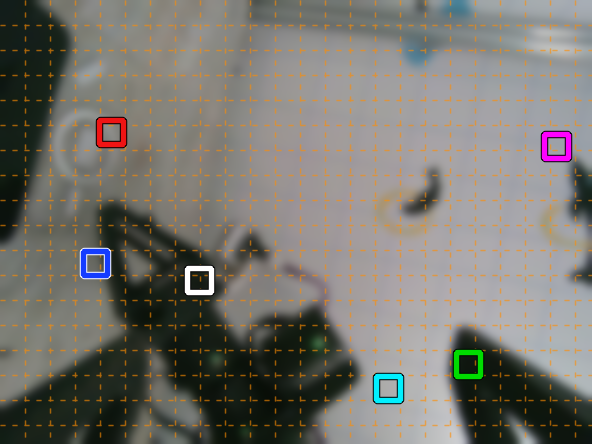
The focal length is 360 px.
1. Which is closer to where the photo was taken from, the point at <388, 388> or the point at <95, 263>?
the point at <95, 263>
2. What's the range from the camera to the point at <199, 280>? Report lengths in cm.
26 centimeters
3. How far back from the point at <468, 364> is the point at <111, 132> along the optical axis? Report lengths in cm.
22 centimeters
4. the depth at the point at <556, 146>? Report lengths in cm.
53 centimeters
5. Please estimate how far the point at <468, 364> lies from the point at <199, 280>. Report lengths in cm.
20 centimeters
